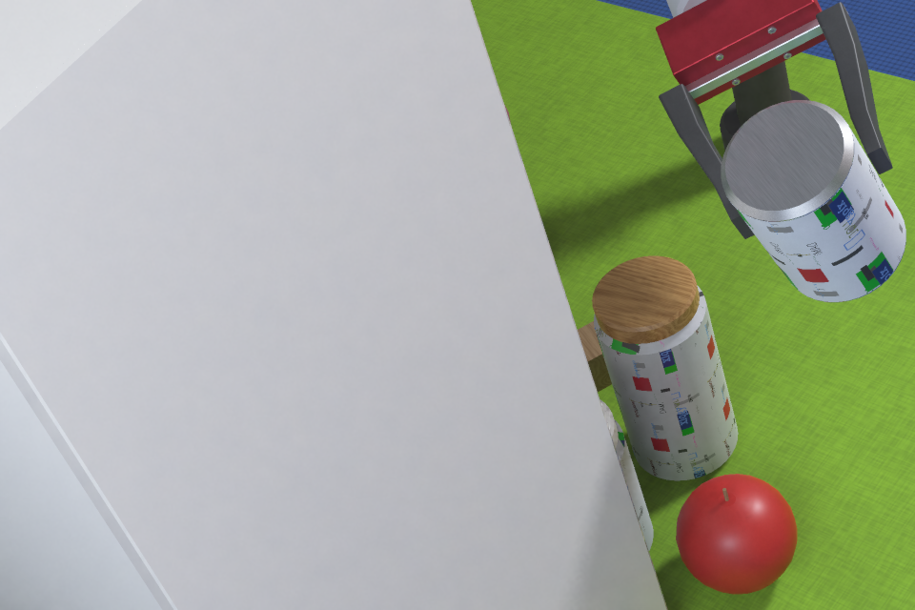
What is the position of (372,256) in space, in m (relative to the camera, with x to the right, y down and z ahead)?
(-0.037, -0.021, 0.789)

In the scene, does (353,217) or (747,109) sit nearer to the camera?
(353,217)

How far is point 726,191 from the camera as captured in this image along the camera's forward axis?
0.977 metres

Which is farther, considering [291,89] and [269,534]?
[269,534]

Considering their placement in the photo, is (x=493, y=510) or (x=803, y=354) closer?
(x=493, y=510)

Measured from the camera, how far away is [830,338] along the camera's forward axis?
1.283 m

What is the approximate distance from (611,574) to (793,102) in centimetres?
28.6

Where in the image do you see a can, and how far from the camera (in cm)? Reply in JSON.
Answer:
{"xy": [814, 200], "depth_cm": 94.6}

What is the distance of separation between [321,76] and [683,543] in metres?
0.504

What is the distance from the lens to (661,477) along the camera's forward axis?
1.227 meters

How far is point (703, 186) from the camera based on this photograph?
143.1 cm

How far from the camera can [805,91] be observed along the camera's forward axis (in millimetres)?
1478

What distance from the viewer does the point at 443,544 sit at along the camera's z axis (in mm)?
893

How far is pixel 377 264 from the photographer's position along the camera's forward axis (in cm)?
79.3

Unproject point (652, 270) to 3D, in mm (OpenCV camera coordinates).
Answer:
(125, -22, 1159)

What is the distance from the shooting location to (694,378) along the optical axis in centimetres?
116.0

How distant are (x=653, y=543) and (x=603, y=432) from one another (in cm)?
23.3

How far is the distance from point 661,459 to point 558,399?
287mm
